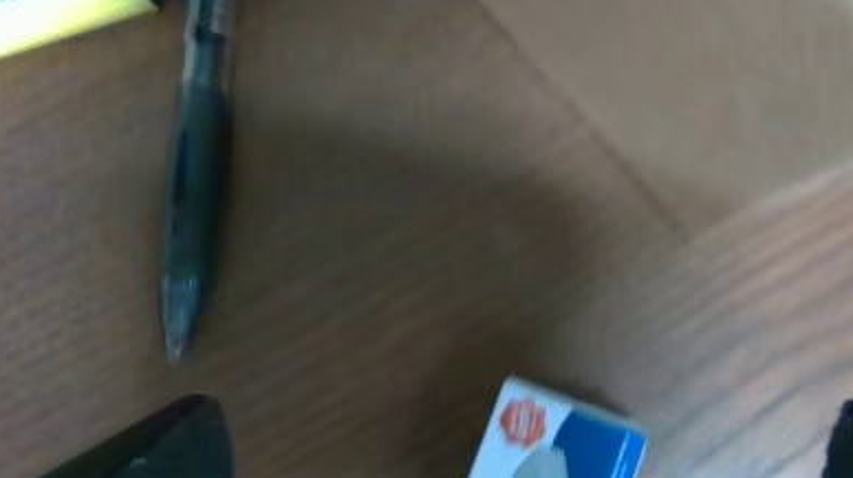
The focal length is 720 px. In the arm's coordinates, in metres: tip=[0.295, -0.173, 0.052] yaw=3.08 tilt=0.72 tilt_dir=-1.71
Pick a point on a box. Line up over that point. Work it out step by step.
Box: pixel (558, 448)
Spot straight below the gripper: (502, 416)
Gap right in the image ≈ 0.011 m
Gap up in the image ≈ -0.006 m
Image right, in the arm's axes = (cos(yaw), sin(yaw)) = (cos(3.08), sin(3.08)) = (-0.998, 0.062)
Image up, in the arm's axes = (-sin(yaw), cos(yaw)) = (-0.062, -0.998)
Move = gap right × image right + gap up × image up = 0.011 × (-0.998, 0.062) + (-0.006) × (-0.062, -0.998) = (-0.011, 0.007) m
Goal = tip + move = (0.295, -0.173) + (-0.011, 0.007) = (0.284, -0.166) m
Length of the move = √((-0.011)² + 0.007²) = 0.013 m
Already lined up (within 0.02 m)? 0.013 < 0.02, so yes
